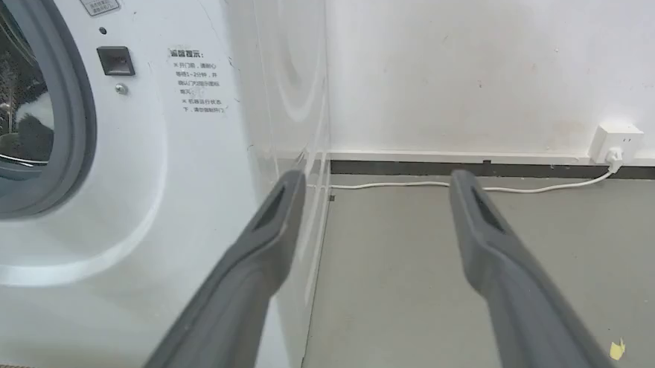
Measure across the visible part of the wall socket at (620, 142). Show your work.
True size ≈ 11.0 cm
Edges: (592, 142), (641, 142)
Size in the image = 641 - 592 = 49 px
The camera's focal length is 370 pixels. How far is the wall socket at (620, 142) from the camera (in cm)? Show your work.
Distance = focal length × true size / size in the image = 370 × 11.0 / 49 = 83.1 cm
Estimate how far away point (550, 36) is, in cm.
74.4
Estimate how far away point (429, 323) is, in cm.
60.5
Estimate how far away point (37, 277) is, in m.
0.39
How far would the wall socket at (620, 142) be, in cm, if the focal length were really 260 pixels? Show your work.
Distance = focal length × true size / size in the image = 260 × 11.0 / 49 = 58.4 cm
